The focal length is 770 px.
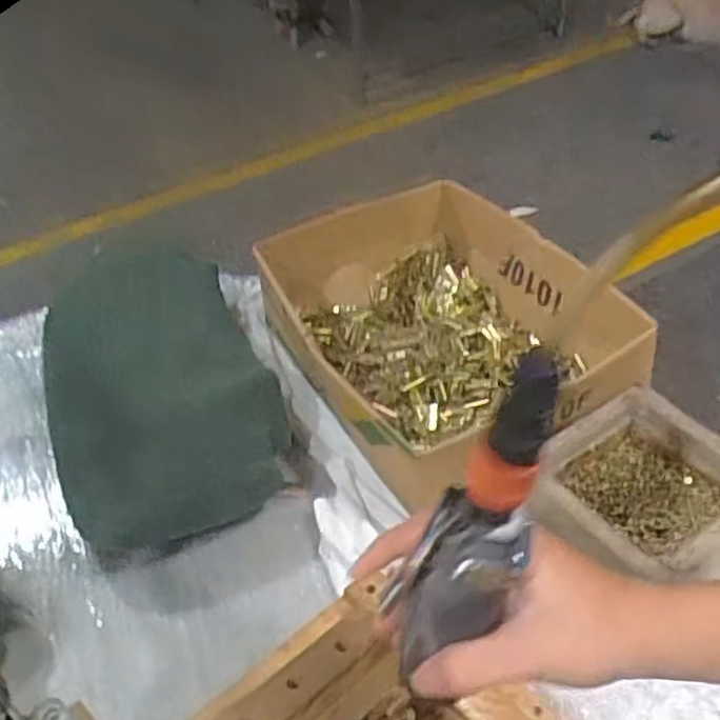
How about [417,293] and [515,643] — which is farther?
[417,293]

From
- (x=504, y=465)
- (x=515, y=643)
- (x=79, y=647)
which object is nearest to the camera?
(x=504, y=465)

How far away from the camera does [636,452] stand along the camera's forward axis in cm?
72.7

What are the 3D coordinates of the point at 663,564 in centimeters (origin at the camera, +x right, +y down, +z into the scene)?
(23.5, 15.8, 59.3)

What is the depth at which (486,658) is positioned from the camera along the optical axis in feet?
1.23

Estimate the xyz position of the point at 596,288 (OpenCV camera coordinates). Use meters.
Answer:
(0.257, -0.077, 0.833)

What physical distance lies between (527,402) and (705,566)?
0.874 ft

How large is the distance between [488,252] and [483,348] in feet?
0.45

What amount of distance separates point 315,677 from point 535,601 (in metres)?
0.17

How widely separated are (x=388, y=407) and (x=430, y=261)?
261 millimetres

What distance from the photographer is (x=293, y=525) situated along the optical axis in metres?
0.73

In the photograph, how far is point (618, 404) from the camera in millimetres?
725

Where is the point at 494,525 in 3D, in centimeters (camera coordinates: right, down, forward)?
(5.8, 7.2, 33.3)

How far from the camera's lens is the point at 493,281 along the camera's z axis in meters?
0.94

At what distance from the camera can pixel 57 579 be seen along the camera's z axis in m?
0.73

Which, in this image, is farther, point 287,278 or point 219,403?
point 287,278

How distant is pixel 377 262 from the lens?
1009 millimetres

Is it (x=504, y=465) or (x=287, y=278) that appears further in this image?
(x=287, y=278)

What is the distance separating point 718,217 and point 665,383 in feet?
3.31

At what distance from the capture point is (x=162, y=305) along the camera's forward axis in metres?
0.84

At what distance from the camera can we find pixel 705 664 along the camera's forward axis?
1.209ft

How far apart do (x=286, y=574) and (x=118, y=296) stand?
0.36 m

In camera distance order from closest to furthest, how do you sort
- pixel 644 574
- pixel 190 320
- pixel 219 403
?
pixel 644 574
pixel 219 403
pixel 190 320
